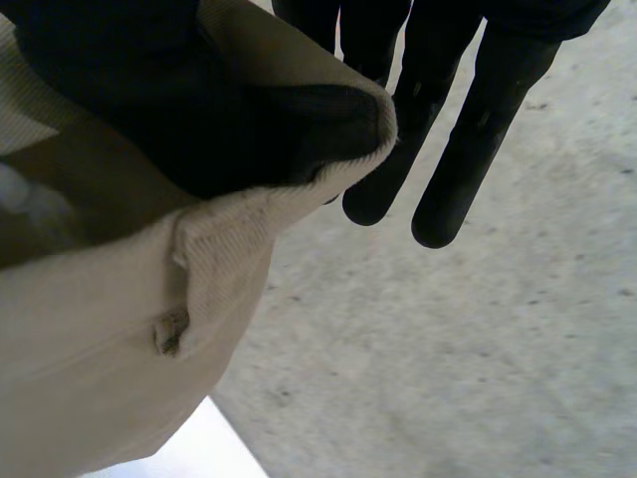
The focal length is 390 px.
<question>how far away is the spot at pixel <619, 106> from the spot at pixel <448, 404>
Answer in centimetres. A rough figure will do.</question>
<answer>I'd say 43 centimetres.</answer>
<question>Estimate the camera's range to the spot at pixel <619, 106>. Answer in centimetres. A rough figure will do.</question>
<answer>Its depth is about 49 centimetres.</answer>
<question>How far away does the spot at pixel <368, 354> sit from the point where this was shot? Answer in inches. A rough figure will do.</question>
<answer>Somewhere near 19 inches.</answer>
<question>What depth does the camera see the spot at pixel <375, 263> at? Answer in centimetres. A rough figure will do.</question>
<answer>It's roughly 50 centimetres from the lens.</answer>
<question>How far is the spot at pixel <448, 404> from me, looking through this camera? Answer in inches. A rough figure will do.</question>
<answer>Roughly 18 inches.</answer>
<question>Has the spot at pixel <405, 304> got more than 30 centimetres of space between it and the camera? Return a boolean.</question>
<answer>true</answer>
